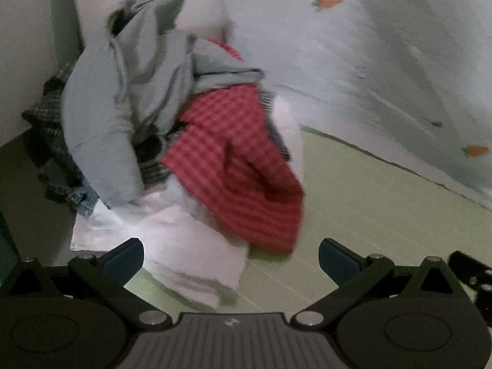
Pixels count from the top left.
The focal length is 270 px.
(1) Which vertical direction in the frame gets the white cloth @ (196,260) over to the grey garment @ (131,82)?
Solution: up
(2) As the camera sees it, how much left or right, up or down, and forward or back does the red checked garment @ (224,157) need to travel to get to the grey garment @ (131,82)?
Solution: 13.0 cm to the left, 10.6 cm up and 0.9 cm forward
